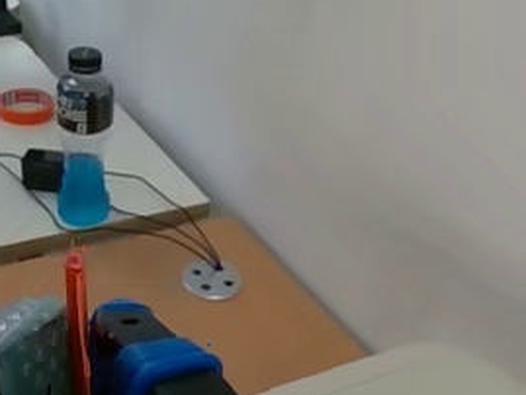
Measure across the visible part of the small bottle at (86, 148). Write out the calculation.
Physical span ~ 22.6 cm
Edges: (86, 47), (86, 225)
Span in the image = 225 - 47 = 178 px
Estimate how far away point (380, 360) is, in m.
0.531
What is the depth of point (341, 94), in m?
0.800
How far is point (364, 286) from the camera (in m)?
0.850
